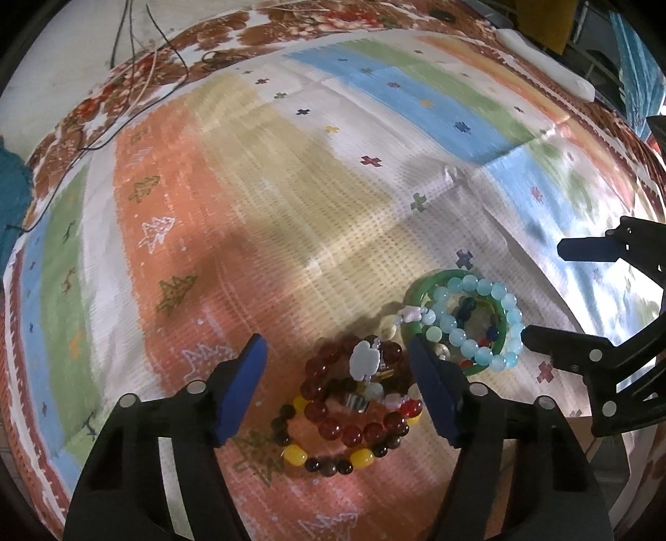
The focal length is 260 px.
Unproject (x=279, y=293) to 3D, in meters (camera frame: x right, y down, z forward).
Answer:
(-0.038, 0.012, 0.163)

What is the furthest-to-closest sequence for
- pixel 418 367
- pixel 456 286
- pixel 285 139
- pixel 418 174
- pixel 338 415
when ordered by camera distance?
pixel 285 139
pixel 418 174
pixel 456 286
pixel 338 415
pixel 418 367

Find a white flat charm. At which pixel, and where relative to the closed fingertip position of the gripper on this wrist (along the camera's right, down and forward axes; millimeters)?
(365, 361), offset (16, 14, 7)

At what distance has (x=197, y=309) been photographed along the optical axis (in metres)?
0.15

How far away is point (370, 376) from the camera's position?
136mm

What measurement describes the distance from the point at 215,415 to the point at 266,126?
0.26m

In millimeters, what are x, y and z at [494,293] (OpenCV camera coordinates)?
(106, 13, 149)

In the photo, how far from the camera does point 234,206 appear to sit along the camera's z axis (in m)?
0.19

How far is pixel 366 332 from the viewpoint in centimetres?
15.6

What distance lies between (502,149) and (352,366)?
0.28 meters

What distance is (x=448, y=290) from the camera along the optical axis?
0.16 meters

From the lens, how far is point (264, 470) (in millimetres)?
117

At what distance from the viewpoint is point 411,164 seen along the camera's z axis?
202mm

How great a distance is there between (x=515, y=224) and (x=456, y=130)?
12.9cm

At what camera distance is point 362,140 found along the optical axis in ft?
0.71

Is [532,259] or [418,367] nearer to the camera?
[418,367]

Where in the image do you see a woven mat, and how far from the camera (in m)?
(291, 187), 0.195 m

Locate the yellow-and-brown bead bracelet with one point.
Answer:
(328, 457)

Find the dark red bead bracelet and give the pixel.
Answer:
(354, 424)

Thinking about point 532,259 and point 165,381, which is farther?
point 532,259

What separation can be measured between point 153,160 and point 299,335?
259 mm
